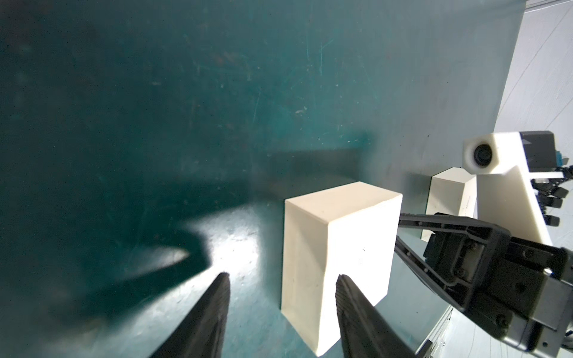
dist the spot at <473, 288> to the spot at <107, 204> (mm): 223
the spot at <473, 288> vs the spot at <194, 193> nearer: spot at <194, 193>
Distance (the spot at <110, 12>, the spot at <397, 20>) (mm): 180
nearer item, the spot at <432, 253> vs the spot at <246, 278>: spot at <246, 278>
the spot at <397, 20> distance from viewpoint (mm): 154
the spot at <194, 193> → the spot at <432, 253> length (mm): 198
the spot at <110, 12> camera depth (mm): 63
